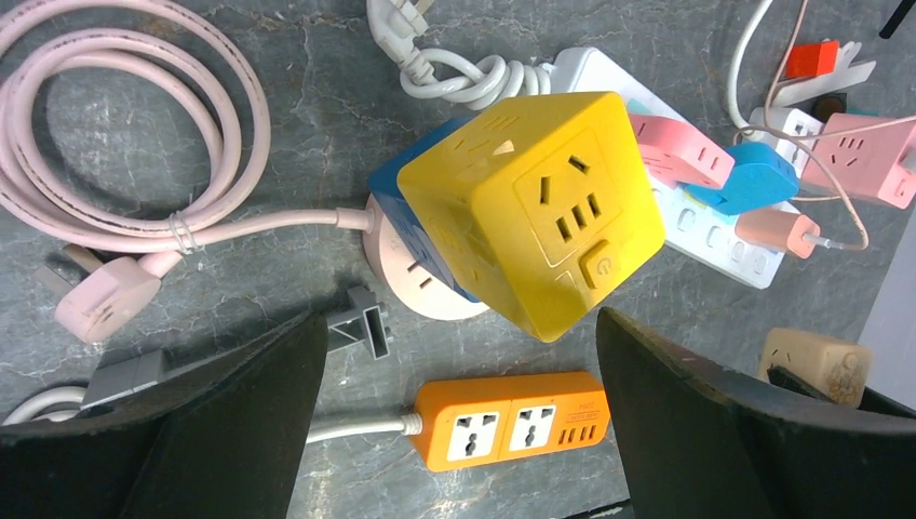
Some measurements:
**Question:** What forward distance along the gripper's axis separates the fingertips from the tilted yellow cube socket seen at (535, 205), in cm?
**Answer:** 1.5 cm.

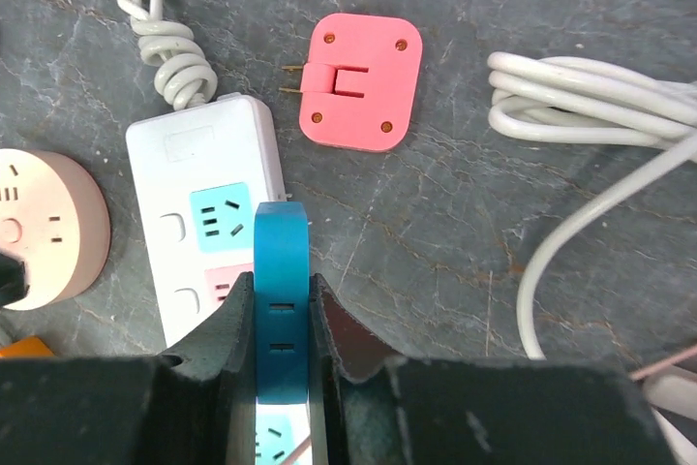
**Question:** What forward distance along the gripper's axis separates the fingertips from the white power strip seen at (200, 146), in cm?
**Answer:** 9.3 cm.

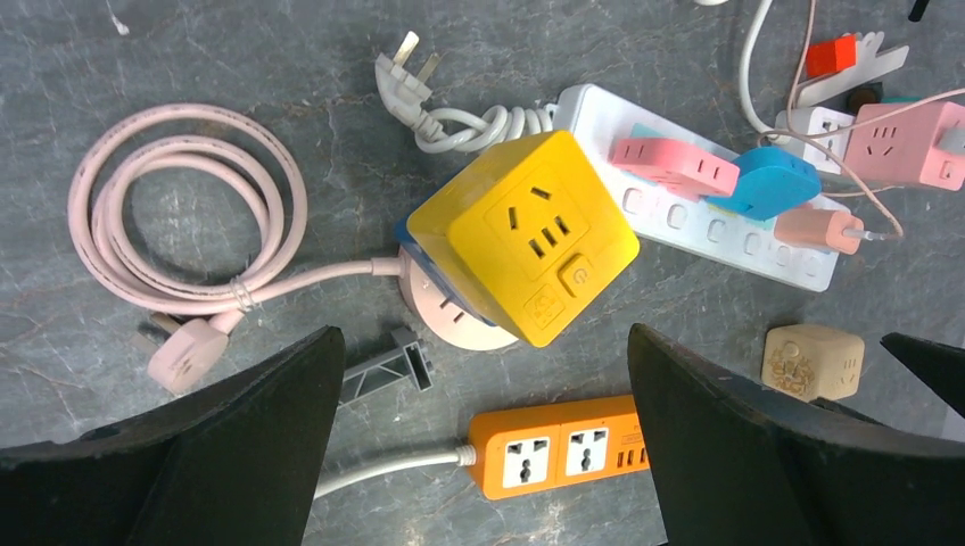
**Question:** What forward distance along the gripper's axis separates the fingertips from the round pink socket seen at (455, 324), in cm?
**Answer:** 8.5 cm.

